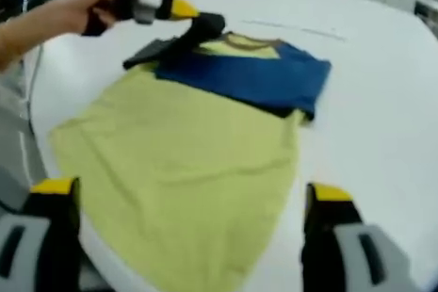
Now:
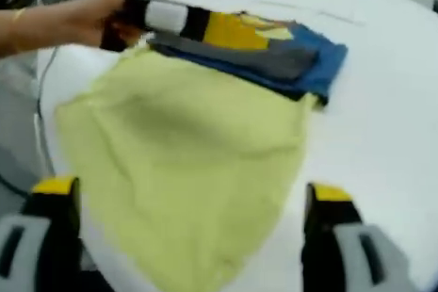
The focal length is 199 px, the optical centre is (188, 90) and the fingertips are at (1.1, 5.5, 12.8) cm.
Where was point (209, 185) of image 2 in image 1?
[209, 200]
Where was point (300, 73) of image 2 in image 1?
[286, 90]
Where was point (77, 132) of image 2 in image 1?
[74, 155]
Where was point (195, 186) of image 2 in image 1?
[195, 201]
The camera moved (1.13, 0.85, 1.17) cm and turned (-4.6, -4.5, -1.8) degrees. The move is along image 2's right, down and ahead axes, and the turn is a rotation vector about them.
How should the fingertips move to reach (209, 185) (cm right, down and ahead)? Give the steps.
In image 1: (209, 200)
Lens distortion: large, but it has little effect on this depth
Corrected for the turn = (209, 200) rotated by (4.6, 4.5, 1.8) degrees = (221, 182)
Parallax in x = 221 − 209 = 12 px
Pixels from centre = 221 − 188 = 33 px
Depth = (focal length × move right − pixels from centre × move ahead) / parallax = (199 × 1.13 − 33 × 1.17) / 12 = (224.87 − 38.61) / 12 = 186.26 / 12 = 15.5 cm
Right of the camera ≈ 1.8 cm
Down from the camera ≈ 8.1 cm
Offset = (right, down, depth) − fingertips = (1.8, 8.1, 15.5) − (1.1, 5.5, 12.8) = (0.7, 2.6, 2.7) cm
Between the fingers? no
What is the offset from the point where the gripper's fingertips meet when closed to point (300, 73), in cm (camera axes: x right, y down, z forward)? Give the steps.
In image 1: (286, 90)
Lens distortion: too large to triangulate
Depth ≈ 22.6 cm
Right of the camera ≈ 14.3 cm
Down from the camera ≈ -2.2 cm
Offset = (right, down, depth) − fingertips = (14.3, -2.2, 22.6) − (1.1, 5.5, 12.8) = (13.2, -7.7, 9.8) cm
Between the fingers? no
